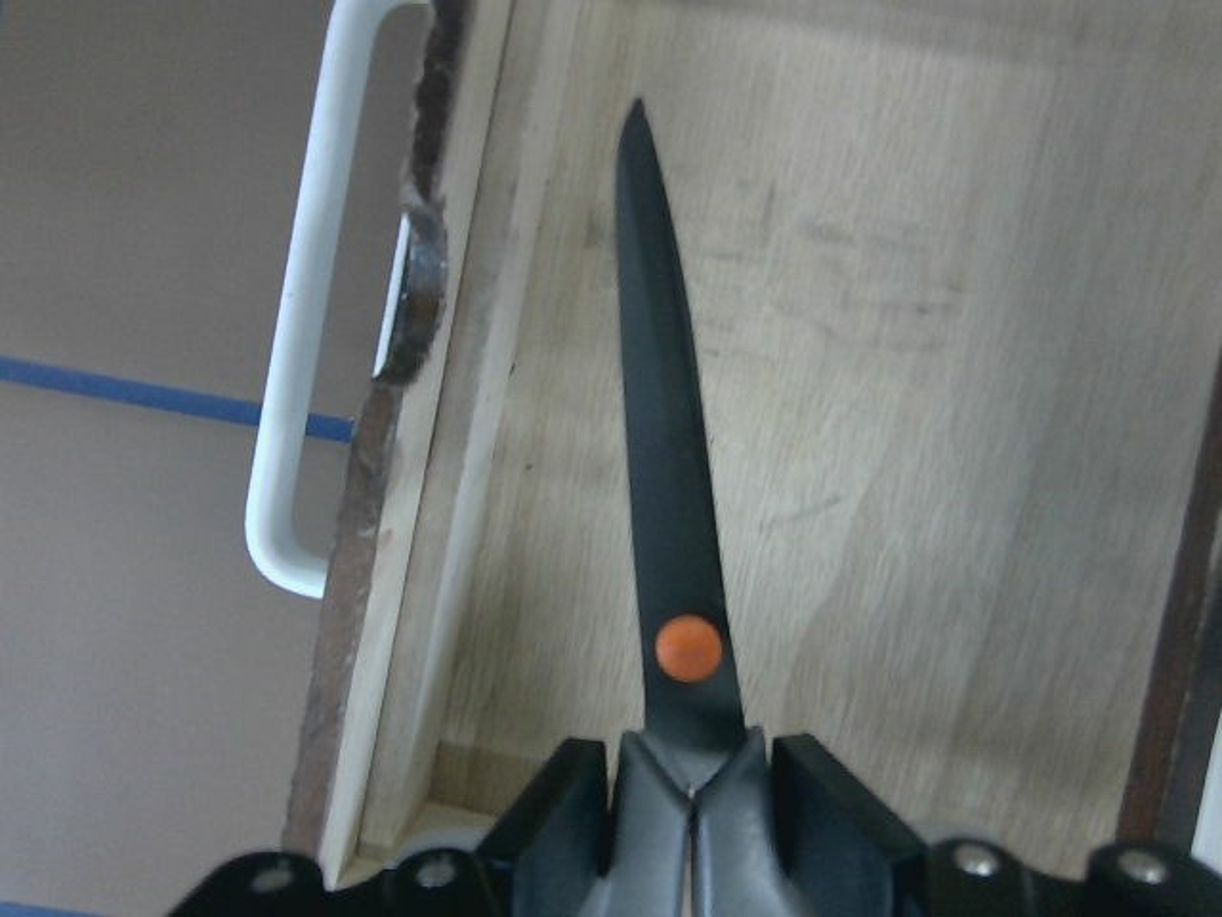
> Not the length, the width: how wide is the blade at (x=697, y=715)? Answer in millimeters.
13 mm
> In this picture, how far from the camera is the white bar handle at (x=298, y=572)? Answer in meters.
0.24 m
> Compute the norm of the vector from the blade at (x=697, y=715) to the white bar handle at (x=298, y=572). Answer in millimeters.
138 mm
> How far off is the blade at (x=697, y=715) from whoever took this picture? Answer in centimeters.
14 cm
